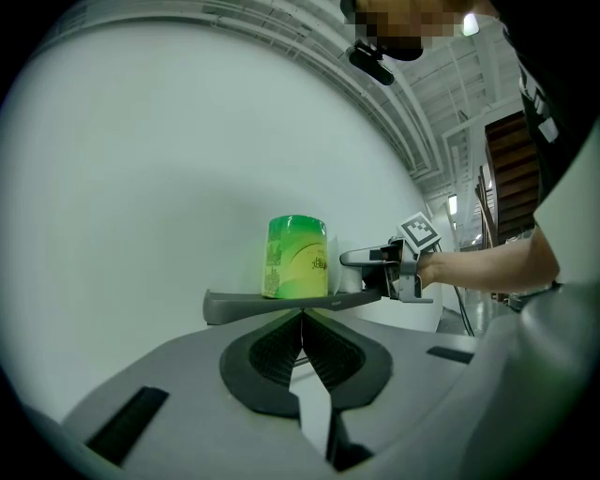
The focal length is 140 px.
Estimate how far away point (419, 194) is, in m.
1.860
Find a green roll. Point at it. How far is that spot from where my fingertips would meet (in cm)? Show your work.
Where the fingertips would meet: at (310, 304), depth ≈ 11.0 cm
Green roll: at (296, 239), depth ≈ 17.0 cm
Forward = object depth - fingertip depth = 17.0 - 11.0 = 6.0 cm
Right of the fingertips ≈ -1.3 cm
Down from the fingertips ≈ -5.4 cm
Total distance = √(forward² + right² + down²) = √(6.0² + (-1.3)² + (-5.4)²) = 8.2 cm
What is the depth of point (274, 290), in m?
0.158
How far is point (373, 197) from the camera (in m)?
0.548
